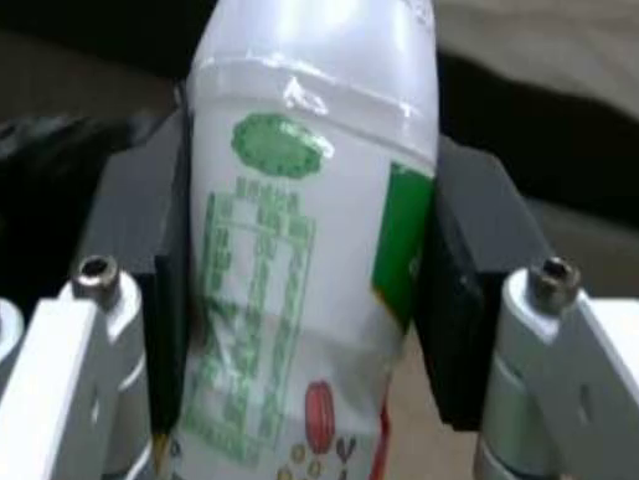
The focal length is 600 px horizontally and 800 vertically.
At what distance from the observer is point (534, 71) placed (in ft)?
2.727

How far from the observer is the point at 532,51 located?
0.814 m

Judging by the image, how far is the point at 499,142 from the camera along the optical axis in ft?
2.895

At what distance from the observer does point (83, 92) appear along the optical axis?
84.4 cm

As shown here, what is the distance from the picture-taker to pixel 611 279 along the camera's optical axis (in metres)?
0.975

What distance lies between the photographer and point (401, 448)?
0.742 metres

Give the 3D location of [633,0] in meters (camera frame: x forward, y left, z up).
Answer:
(0.778, -0.385, 0.223)

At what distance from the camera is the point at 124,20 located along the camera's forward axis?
768mm

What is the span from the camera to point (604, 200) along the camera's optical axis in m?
0.942

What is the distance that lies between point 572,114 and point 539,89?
0.197 ft

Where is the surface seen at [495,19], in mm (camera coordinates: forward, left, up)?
(781, -220, 210)

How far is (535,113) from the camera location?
0.872 m

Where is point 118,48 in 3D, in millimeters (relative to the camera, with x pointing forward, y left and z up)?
(790, 273, 194)
